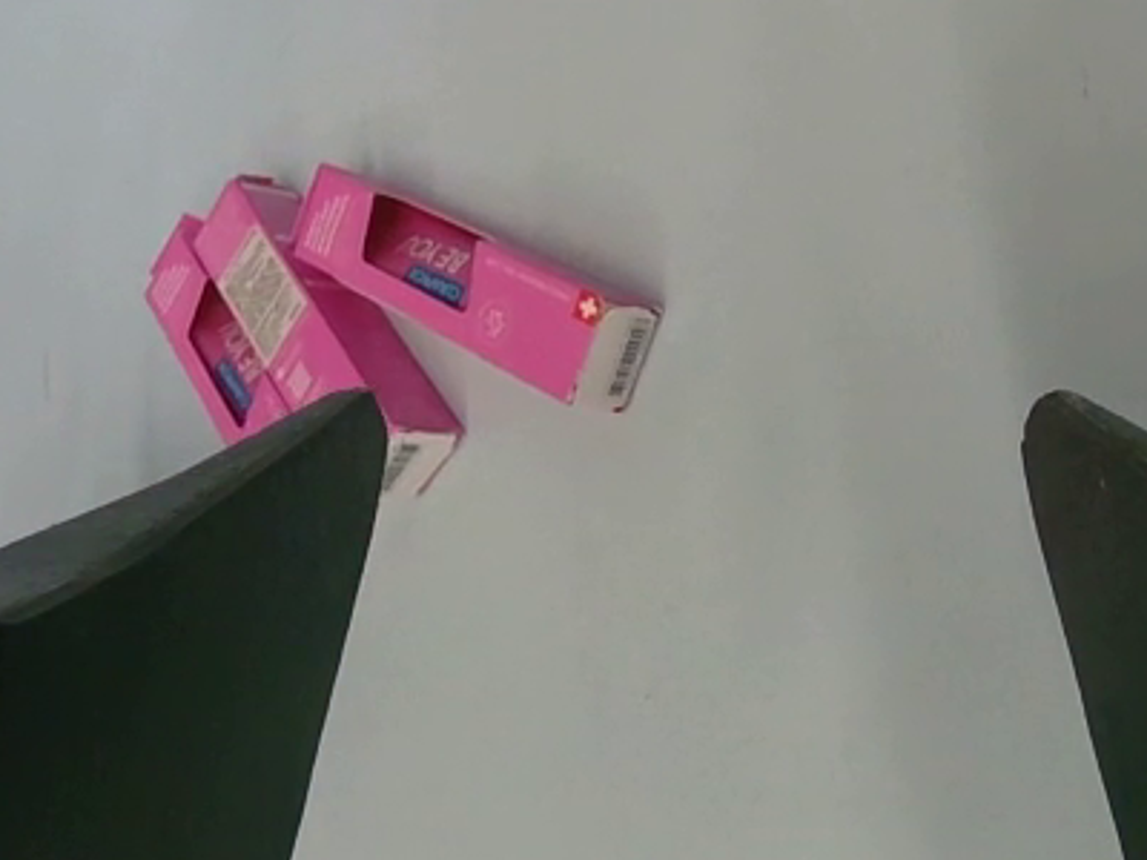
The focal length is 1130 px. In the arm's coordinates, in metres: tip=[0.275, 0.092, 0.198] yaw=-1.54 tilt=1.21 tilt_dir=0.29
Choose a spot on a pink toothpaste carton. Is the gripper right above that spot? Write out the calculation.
Pink toothpaste carton: pixel (216, 351)
Going straight down, the gripper lands at: (1099, 481)
Error right in the image ≈ -0.347 m
Error up in the image ≈ 0.067 m
Image right, in the arm's axes = (cos(yaw), sin(yaw)) = (cos(-1.54), sin(-1.54)) = (0.031, -1.000)
Image up, in the arm's axes = (-sin(yaw), cos(yaw)) = (1.000, 0.031)
Move = error right × image right + error up × image up = -0.347 × (0.031, -1.000) + 0.067 × (1.000, 0.031) = (0.056, 0.349) m
New position = tip + move = (0.275, 0.092) + (0.056, 0.349) = (0.331, 0.441) m
Distance to move = √(0.056² + 0.349²) = 0.353 m
Lined up (within 0.02 m)? 0.353 ≥ 0.02, so no
